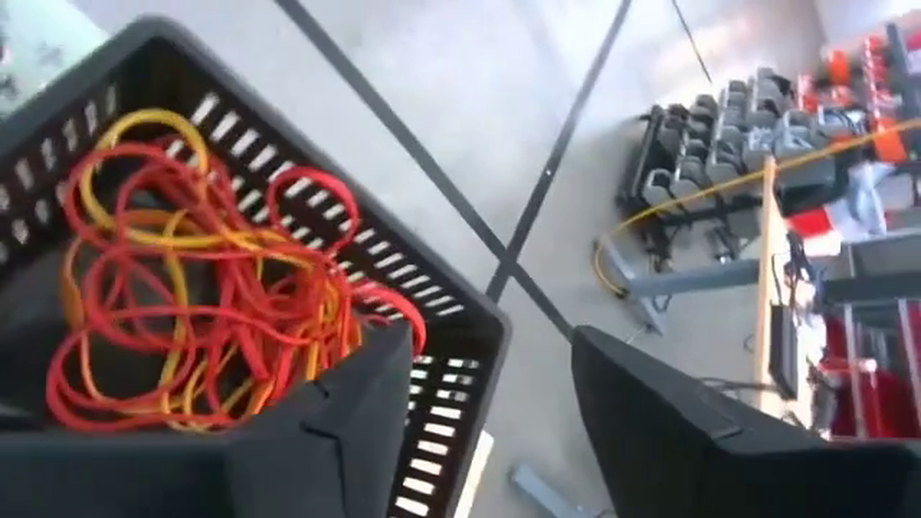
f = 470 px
> How much should the hand move up or down, in its own frame, to line up with the black basket at (154, 69)? No need to be exact. Write numbers in words.
Up: sixty millimetres.
> How far to the left or right of where the gripper is pointing is the black basket at (154, 69)? No need to be exact. Write numbers in words.
Left: ninety-one millimetres.
> Distance the end effector must still advance to draw even with the black basket at (154, 69)? No need to be exact. Write numbers in words.
Thirty-seven millimetres.
